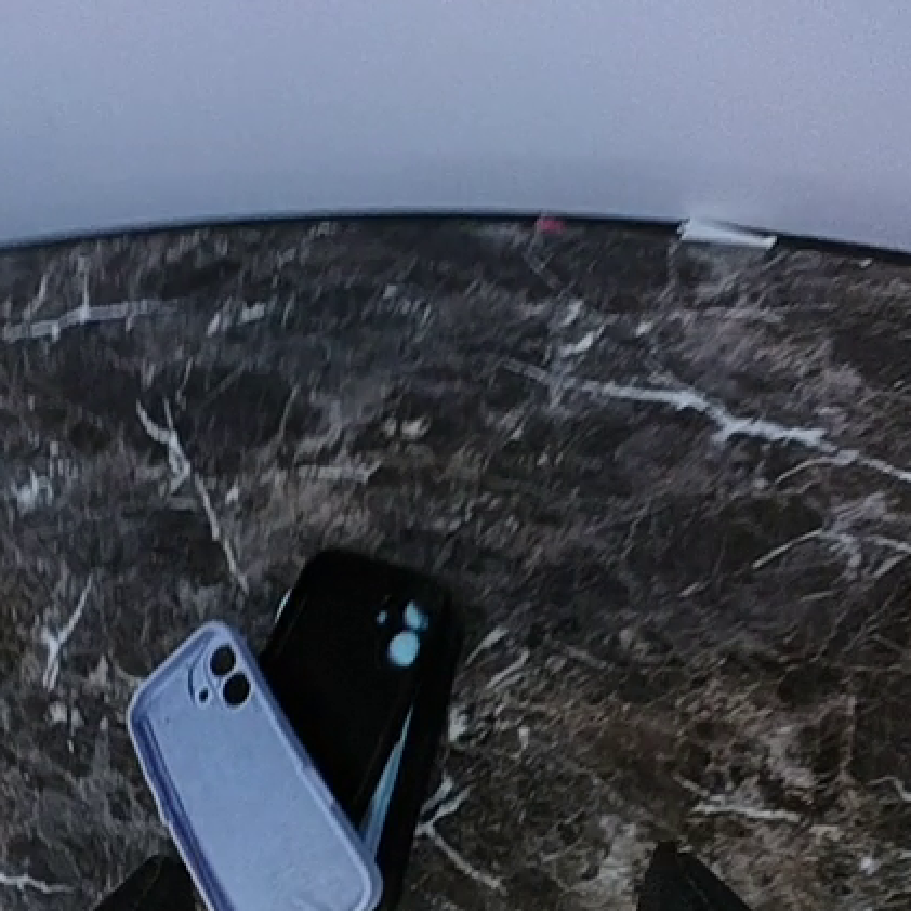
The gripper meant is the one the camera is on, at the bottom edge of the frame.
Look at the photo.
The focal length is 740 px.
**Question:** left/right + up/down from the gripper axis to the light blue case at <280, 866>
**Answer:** 57 mm left, then 161 mm down

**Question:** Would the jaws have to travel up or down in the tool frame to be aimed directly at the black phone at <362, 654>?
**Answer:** down

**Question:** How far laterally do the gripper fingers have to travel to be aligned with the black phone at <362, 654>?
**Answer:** 25 mm left

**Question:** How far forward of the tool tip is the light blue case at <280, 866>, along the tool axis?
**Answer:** 129 mm

